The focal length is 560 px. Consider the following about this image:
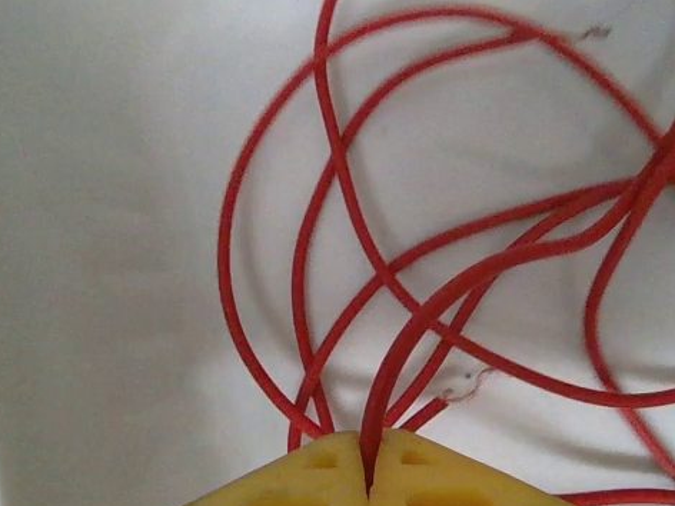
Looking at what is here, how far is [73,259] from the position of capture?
115 millimetres

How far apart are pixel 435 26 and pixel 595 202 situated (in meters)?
0.058

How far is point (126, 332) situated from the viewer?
126mm

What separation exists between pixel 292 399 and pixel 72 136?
79 mm

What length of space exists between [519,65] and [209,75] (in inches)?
3.11

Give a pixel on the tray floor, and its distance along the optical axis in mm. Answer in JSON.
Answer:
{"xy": [70, 193], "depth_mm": 118}

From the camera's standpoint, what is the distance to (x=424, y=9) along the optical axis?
136 mm

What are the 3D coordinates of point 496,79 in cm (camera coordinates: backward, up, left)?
(-13.4, 4.2, -3.9)

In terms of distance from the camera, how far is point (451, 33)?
136mm

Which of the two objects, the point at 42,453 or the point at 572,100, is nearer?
the point at 42,453

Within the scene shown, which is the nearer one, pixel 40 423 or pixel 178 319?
pixel 40 423

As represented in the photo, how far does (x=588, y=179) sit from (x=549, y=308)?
3.2cm

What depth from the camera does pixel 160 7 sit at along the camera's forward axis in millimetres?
140

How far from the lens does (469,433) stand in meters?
0.132

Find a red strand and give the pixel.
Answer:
[471, 263]

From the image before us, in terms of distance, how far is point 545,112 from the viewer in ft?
0.431

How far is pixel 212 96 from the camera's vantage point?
0.147m

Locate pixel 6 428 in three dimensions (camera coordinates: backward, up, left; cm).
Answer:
(-9.3, -2.9, 5.4)

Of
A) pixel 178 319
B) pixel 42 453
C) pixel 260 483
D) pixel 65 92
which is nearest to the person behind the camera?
pixel 260 483
